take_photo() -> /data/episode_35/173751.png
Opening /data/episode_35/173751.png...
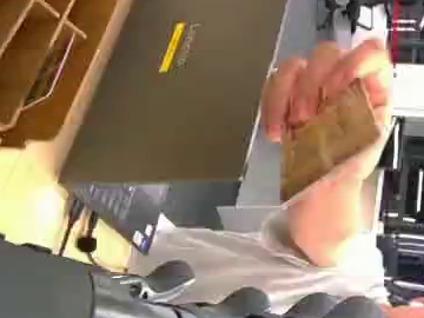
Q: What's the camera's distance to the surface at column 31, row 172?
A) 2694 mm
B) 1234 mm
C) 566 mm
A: C
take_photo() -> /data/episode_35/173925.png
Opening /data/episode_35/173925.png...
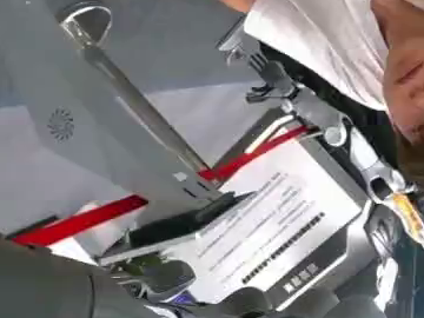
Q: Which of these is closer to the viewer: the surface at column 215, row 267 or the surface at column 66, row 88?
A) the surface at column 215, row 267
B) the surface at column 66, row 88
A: B
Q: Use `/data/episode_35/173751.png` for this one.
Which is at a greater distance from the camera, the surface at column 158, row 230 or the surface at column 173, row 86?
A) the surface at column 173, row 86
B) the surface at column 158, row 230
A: B
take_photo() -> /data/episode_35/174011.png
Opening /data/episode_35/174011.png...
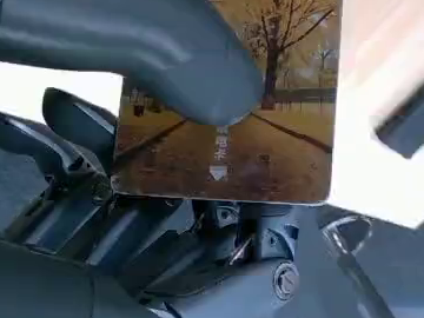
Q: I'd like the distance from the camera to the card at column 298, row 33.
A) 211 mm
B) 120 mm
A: B
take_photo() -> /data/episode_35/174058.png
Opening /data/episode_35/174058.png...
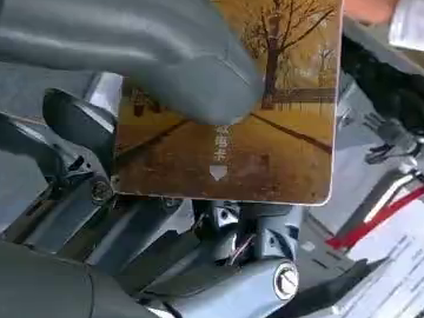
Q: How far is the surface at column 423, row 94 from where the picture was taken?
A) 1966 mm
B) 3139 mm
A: A
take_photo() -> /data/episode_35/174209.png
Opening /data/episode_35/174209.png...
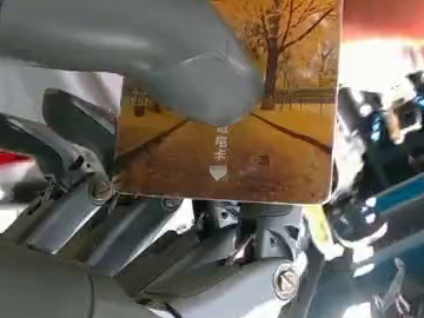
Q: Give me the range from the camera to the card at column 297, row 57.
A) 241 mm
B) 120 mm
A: B
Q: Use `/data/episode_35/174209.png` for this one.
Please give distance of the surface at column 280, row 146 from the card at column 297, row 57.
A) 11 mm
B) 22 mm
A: B
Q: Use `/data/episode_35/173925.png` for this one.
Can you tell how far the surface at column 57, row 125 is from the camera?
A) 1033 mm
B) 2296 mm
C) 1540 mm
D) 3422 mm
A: C
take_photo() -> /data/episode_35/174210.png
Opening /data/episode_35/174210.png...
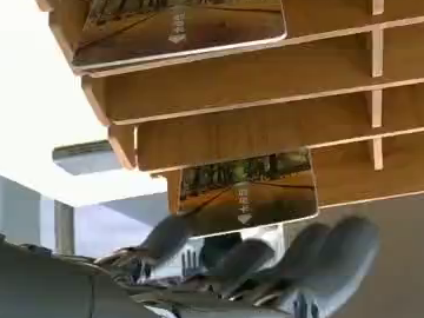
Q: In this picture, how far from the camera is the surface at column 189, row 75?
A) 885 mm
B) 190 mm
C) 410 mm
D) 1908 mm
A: B
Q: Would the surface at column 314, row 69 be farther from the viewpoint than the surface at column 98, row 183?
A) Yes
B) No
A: B
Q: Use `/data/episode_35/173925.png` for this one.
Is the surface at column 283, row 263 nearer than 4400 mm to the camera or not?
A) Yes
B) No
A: B
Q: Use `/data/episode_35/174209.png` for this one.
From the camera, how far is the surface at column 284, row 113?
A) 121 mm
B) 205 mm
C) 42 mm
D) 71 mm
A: A
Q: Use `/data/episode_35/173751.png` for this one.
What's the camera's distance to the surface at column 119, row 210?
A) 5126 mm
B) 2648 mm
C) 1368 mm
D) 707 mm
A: D
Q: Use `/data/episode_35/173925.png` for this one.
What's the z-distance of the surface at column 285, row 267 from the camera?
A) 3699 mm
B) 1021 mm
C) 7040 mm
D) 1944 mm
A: C
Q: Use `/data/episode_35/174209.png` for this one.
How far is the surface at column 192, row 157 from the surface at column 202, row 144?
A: 4 mm.
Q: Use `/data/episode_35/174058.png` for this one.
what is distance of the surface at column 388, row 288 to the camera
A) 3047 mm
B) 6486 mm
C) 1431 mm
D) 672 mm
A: B
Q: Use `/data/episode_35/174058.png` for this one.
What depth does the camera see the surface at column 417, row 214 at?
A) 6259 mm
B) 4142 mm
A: A
